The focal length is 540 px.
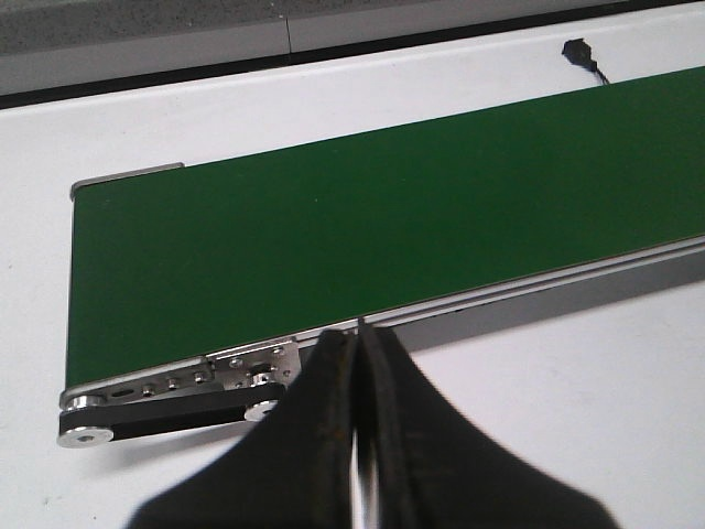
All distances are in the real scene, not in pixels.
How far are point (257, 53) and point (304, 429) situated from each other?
53.2 cm

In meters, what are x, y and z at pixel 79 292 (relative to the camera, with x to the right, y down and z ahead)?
(-0.168, 0.032, 0.334)

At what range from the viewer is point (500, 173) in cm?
38.6

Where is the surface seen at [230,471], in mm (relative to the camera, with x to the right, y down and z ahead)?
(-15, 29, 67)

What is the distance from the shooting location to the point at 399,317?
0.33 metres

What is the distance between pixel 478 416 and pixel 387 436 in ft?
0.99

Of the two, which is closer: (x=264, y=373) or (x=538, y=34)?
(x=264, y=373)

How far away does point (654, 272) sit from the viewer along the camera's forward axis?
1.346ft

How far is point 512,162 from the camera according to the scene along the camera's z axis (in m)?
0.39

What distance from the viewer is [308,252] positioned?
0.35 m

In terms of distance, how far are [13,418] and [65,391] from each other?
0.317ft

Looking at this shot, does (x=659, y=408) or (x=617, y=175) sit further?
(x=617, y=175)

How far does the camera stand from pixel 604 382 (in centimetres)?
36.6

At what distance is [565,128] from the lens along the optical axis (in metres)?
0.41

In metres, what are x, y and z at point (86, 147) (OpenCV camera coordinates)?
(-0.245, -0.085, 0.499)

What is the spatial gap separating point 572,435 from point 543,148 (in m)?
0.20

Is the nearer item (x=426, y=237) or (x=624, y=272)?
(x=426, y=237)

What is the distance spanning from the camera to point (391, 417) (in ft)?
0.27

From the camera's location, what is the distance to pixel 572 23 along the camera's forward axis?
0.60 m

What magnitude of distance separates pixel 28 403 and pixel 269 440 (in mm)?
366

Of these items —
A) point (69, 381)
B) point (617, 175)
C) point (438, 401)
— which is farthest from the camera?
point (617, 175)

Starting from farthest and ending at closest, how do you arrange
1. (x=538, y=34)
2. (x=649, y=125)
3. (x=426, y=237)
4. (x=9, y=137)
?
(x=538, y=34) → (x=9, y=137) → (x=649, y=125) → (x=426, y=237)

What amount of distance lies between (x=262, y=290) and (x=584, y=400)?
8.78 inches
